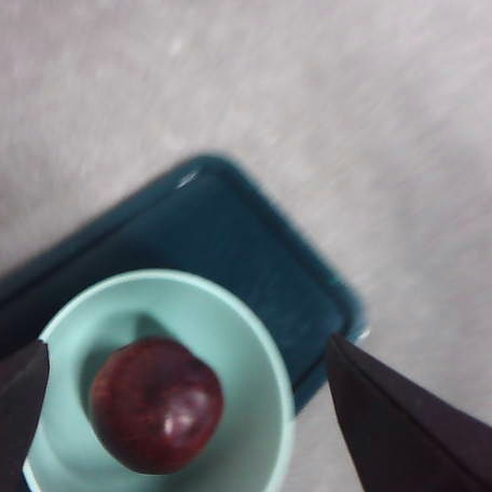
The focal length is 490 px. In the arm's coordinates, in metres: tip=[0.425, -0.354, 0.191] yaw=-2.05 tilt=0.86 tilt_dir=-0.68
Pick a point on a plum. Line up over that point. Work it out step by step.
Plum: pixel (156, 404)
Where the gripper would land: (138, 411)
Offset right in the picture ≈ 0.008 m
Offset up in the picture ≈ 0.003 m
Picture right, in the arm's axes = (cos(yaw), sin(yaw)) = (cos(-2.05), sin(-2.05)) = (-0.461, -0.887)
Picture up, in the arm's axes = (-sin(yaw), cos(yaw)) = (0.887, -0.461)
Move = offset right × picture right + offset up × picture up = 0.008 × (-0.461, -0.887) + 0.003 × (0.887, -0.461) = (-0.001, -0.008) m
Target = tip + move = (0.425, -0.354) + (-0.001, -0.008) = (0.424, -0.362) m
Distance to move = √((-0.001)² + (-0.008)²) = 0.008 m
Lined up before moving (within 0.02 m)? 0.008 < 0.02, so yes
